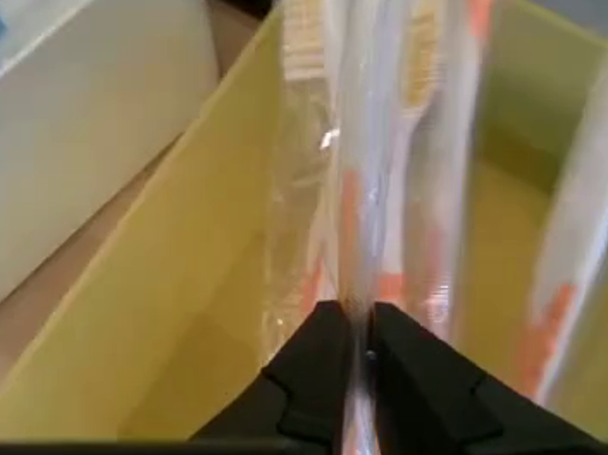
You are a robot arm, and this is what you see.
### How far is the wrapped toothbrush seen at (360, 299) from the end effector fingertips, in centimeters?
0.6 centimeters

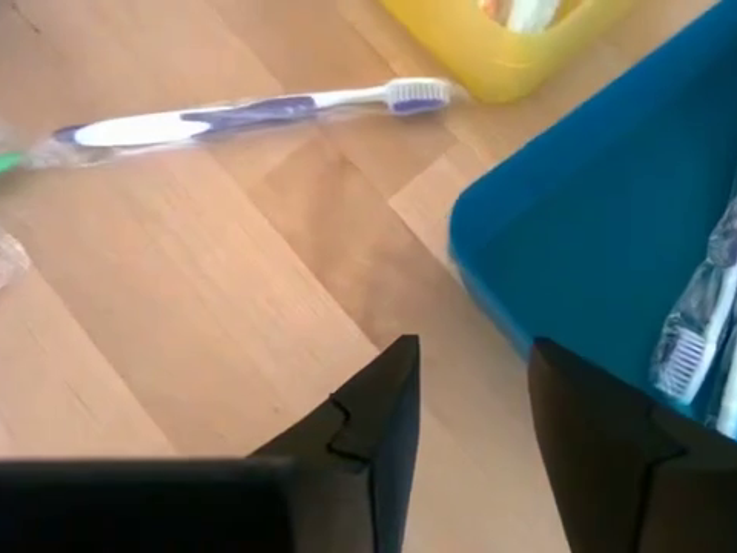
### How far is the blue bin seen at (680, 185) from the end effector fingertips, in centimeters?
18.2 centimeters

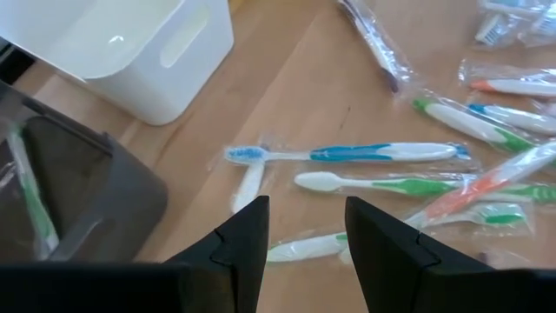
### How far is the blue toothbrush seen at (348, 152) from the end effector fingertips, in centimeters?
11.4 centimeters

